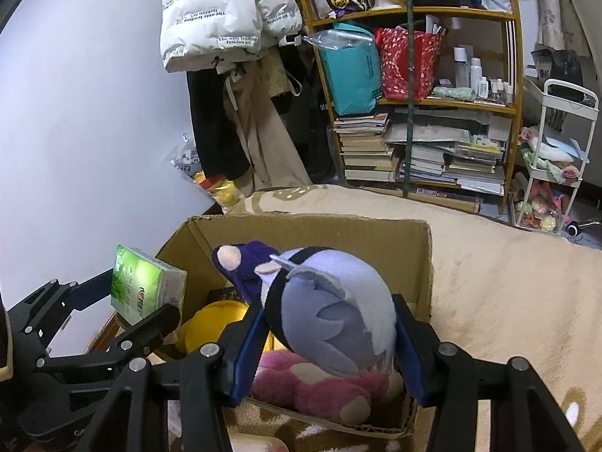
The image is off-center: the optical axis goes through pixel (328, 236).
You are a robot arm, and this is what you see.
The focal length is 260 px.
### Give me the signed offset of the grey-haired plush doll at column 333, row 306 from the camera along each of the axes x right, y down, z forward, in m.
(0.002, 0.024, 0.083)

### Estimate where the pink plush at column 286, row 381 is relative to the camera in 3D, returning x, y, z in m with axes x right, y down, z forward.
(-0.028, 0.100, 0.153)

